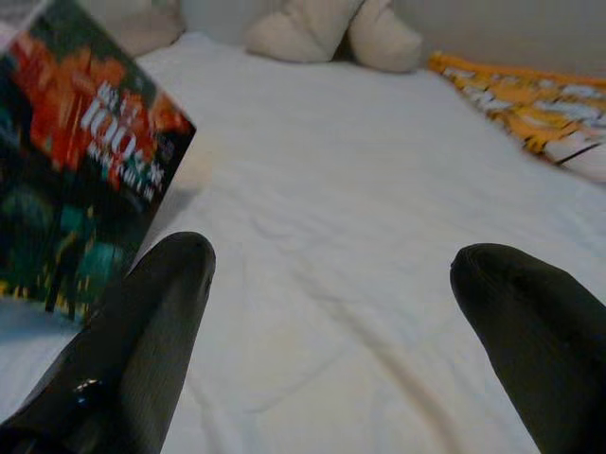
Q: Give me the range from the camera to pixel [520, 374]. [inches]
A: 3.1
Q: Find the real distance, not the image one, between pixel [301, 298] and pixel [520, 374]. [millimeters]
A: 226
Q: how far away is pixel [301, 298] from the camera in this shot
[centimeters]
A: 29.8
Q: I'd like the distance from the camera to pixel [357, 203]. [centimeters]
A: 43.3
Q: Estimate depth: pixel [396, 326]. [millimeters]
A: 286
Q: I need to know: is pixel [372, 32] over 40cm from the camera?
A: Yep
